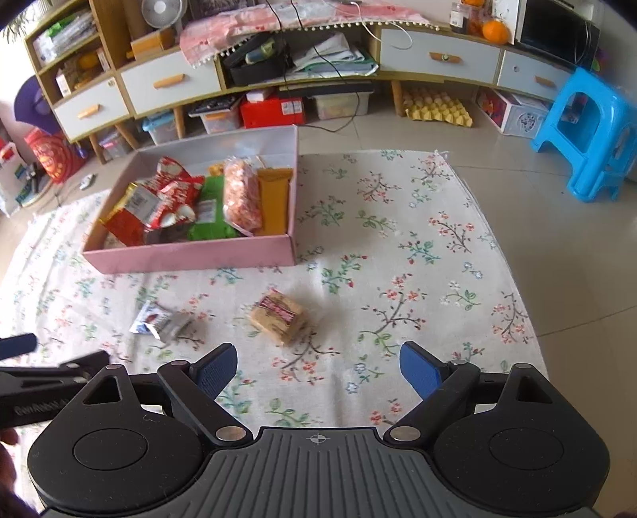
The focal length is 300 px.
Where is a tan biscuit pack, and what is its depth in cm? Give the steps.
Position in the image: (279, 321)
Edges: (259, 302), (299, 331)
Size in the image = √((299 - 259)² + (331 - 302)²) = 49 px
True size ≈ 4.3 cm
Depth = focal length · true size / size in the image = 300 · 4.3 / 49 = 26.3 cm
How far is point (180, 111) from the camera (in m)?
0.931
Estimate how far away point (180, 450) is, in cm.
4.8
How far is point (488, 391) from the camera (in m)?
0.075
